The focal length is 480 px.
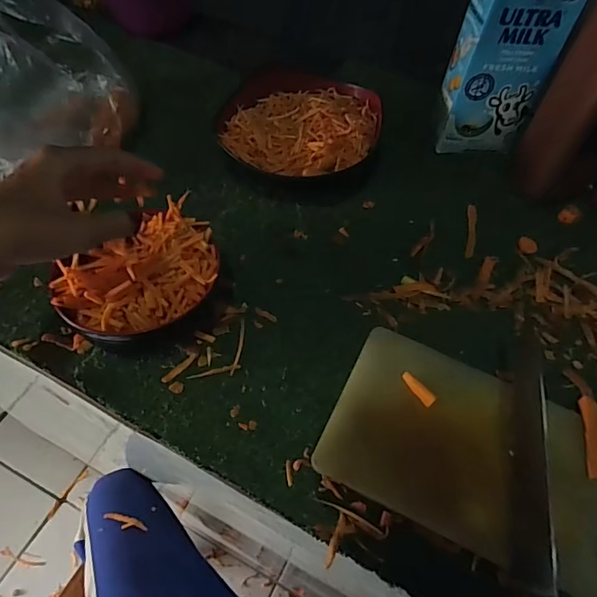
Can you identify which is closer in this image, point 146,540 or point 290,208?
point 290,208

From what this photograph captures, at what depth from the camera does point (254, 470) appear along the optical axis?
37.6 cm

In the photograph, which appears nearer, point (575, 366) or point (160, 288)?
point (160, 288)

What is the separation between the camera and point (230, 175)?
0.573 meters

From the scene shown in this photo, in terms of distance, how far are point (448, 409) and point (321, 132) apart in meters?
0.326

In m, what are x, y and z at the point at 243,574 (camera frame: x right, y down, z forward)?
(-0.143, 0.709, 1.215)

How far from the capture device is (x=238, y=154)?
0.526m

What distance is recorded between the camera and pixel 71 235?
0.929 feet

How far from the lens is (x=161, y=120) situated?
627 millimetres

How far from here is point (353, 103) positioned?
57.5 centimetres

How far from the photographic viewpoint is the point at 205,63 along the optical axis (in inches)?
27.71

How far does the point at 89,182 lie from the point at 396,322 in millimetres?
298

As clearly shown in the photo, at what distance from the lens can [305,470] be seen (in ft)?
1.245

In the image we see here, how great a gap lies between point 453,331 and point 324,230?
0.174 metres

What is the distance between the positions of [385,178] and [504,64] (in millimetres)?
170

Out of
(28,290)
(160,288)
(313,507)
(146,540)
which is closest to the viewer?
(313,507)

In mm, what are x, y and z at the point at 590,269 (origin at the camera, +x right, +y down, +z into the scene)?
(310, -31, 520)

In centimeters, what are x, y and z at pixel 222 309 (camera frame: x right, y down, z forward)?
(-7.4, 1.1, 46.0)

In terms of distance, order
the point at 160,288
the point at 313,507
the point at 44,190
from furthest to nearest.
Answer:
1. the point at 160,288
2. the point at 313,507
3. the point at 44,190

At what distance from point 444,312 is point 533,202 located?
20.1cm

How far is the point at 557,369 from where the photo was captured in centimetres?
45.4

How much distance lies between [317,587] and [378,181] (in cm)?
105.5

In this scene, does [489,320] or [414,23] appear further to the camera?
[414,23]
